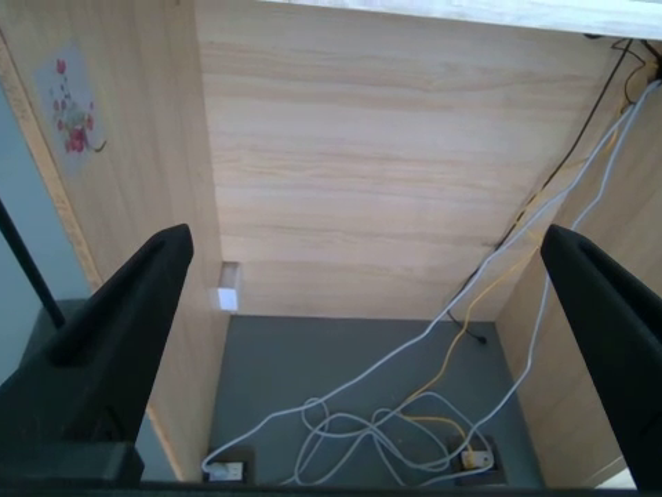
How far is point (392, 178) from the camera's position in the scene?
0.895 metres

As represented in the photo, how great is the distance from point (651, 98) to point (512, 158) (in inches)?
9.10

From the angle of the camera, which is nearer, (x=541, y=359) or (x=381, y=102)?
(x=381, y=102)

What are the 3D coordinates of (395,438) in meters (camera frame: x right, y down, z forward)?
(0.145, 0.431, 1.013)

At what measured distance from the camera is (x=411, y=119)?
808mm

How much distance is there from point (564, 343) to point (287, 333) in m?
0.635

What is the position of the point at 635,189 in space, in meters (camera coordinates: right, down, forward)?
(0.518, -0.099, 0.768)

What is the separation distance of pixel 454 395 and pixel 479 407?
6.3cm

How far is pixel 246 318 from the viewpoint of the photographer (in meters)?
1.166

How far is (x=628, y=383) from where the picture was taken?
9.2cm

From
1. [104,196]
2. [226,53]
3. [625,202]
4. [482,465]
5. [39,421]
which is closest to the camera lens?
[39,421]

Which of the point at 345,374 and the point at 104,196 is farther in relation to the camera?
the point at 345,374

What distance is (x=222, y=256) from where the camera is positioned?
3.386 ft

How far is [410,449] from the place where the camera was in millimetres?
1000

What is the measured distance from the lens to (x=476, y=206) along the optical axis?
3.115ft

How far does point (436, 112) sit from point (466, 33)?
133mm

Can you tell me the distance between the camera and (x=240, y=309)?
1.164 m

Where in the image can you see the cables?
[378,413]
